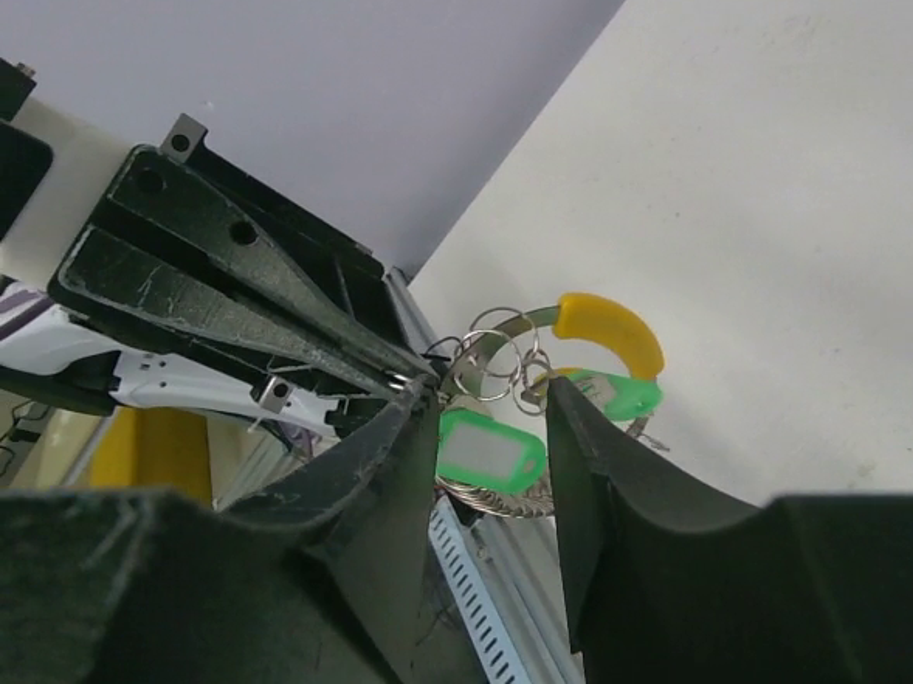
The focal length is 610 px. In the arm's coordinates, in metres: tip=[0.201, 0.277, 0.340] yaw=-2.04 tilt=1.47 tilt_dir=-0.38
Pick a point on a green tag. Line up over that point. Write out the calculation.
Green tag: at (484, 452)
Spot straight below the gripper: (868, 561)
Error right in the picture ≈ -0.038 m
Error up in the picture ≈ 0.002 m
Picture right, in the arm's axes = (cos(yaw), sin(yaw)) = (cos(-2.04), sin(-2.04)) = (-0.452, -0.892)
Picture up, in the arm's axes = (-sin(yaw), cos(yaw)) = (0.892, -0.452)
Move = error right × picture right + error up × picture up = -0.038 × (-0.452, -0.892) + 0.002 × (0.892, -0.452) = (0.019, 0.033) m
Goal = tip + move = (0.201, 0.277) + (0.019, 0.033) = (0.220, 0.310) m
Length of the move = √(0.019² + 0.033²) = 0.038 m
Already lined up (within 0.02 m)? 0.038 ≥ 0.02, so no
